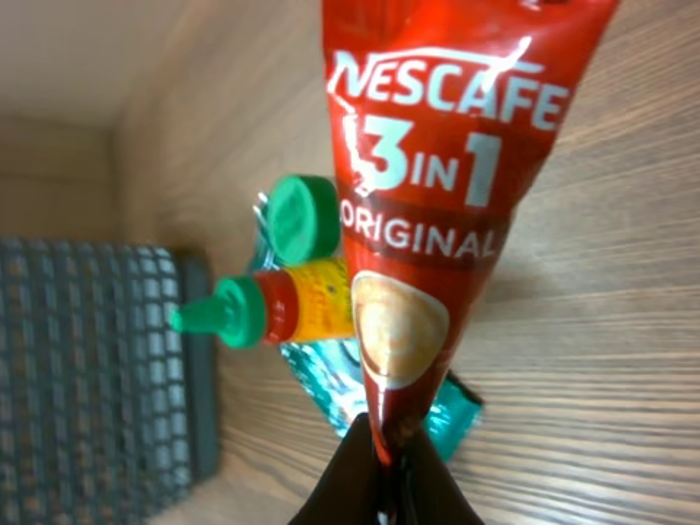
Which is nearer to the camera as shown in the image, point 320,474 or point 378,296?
point 378,296

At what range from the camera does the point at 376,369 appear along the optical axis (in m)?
0.071

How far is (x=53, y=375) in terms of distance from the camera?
53.1cm

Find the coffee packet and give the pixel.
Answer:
(428, 190)

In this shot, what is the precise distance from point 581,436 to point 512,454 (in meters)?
0.052

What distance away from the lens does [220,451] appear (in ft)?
2.158

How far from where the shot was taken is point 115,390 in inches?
22.68

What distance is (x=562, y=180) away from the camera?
0.273 meters

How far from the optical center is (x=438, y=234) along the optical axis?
0.203 feet

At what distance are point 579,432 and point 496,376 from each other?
6.2 cm

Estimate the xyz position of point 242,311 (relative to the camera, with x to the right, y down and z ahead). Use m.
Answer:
(-0.057, 0.026, 0.262)

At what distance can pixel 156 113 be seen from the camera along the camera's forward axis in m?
0.792

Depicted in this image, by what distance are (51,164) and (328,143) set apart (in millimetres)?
746

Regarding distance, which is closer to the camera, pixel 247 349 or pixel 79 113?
pixel 247 349

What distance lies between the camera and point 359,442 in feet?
0.254

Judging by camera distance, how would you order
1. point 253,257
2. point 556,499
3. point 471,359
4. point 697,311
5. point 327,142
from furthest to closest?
point 253,257 > point 327,142 > point 471,359 > point 556,499 > point 697,311

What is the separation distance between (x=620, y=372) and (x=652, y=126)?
13.4 cm

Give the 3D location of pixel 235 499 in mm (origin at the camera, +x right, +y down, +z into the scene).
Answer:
(-149, 310, 630)
